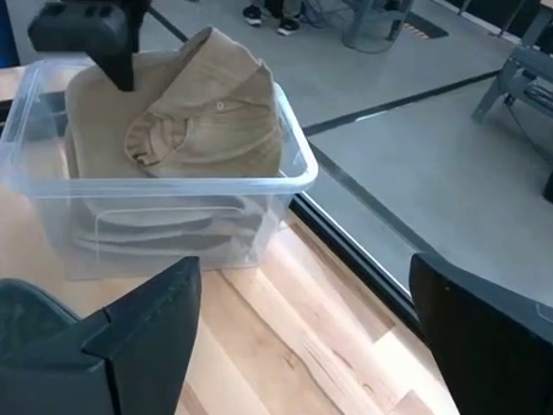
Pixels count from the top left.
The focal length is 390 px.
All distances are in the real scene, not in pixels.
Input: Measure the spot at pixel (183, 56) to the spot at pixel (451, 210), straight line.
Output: About 2.0 m.
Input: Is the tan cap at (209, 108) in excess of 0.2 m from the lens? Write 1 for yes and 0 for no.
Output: 1
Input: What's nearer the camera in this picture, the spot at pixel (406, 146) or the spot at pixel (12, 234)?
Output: The spot at pixel (12, 234).
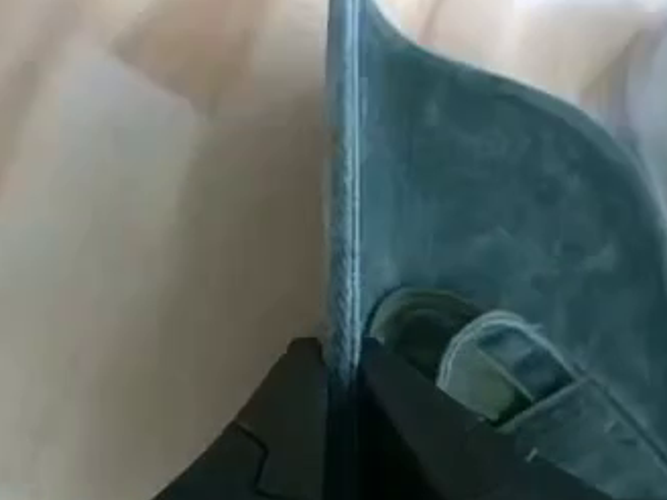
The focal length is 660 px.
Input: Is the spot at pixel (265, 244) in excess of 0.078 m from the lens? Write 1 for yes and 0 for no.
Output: 1
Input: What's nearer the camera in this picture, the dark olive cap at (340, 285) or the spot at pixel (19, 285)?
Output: The dark olive cap at (340, 285).
